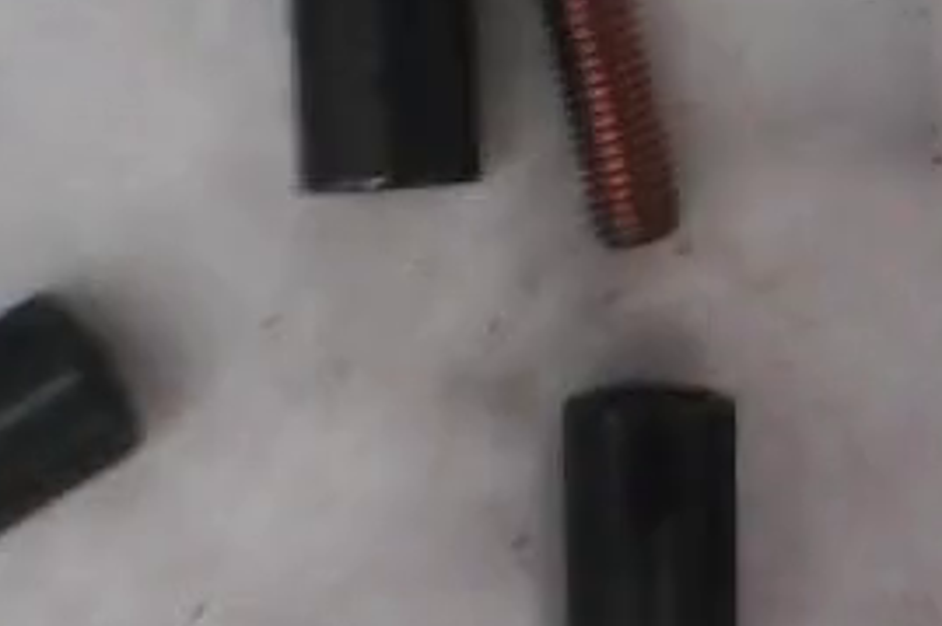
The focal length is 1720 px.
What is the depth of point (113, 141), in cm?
17.5
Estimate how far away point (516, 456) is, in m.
0.185
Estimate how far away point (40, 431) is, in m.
0.164
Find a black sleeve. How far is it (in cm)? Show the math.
Pixel: (646, 561)
Edges: (565, 566), (737, 566)
Span in pixels = 737 - 565 = 172 px
Physical span ≈ 1.7 cm
Distance = focal length × physical span / span in pixels = 1720 × 1.7 / 172 = 17.0 cm
